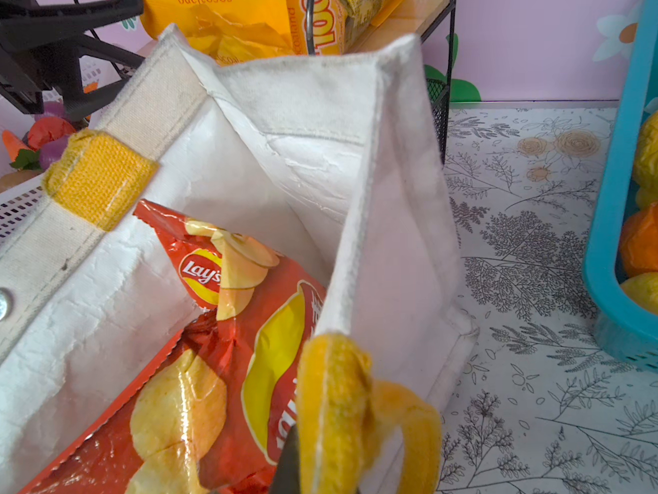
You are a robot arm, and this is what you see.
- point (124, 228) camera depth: 16.8 cm.
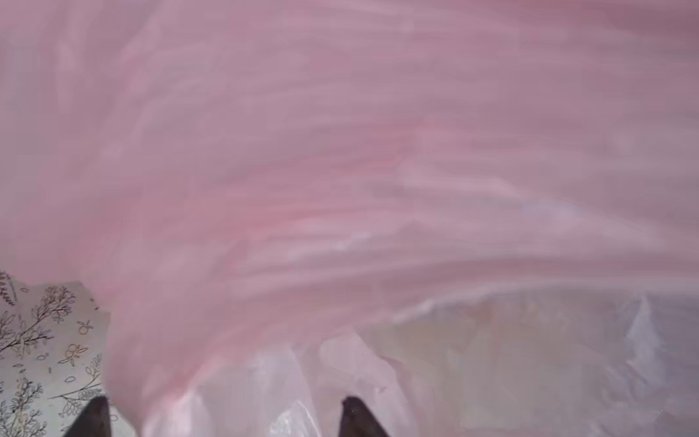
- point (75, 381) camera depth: 26.8 cm.
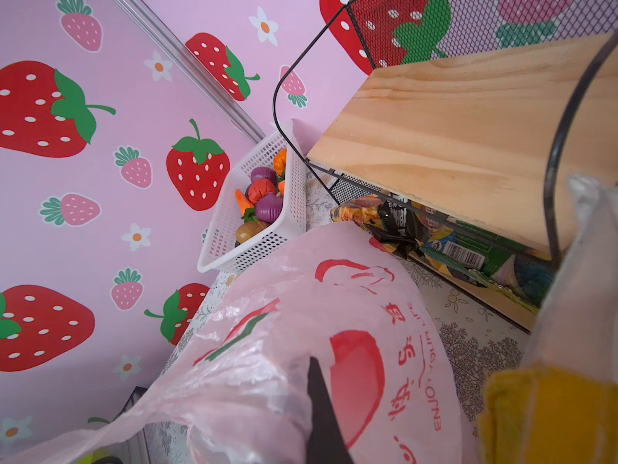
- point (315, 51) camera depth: 46.3 cm.
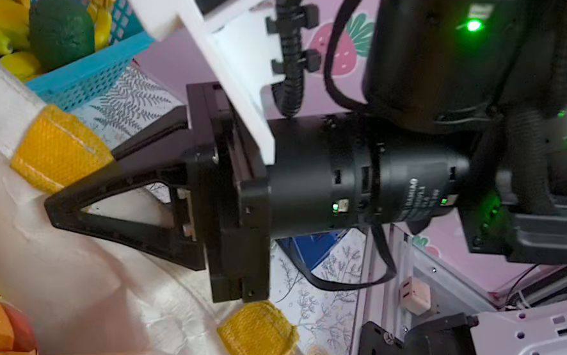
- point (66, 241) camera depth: 22.0 cm.
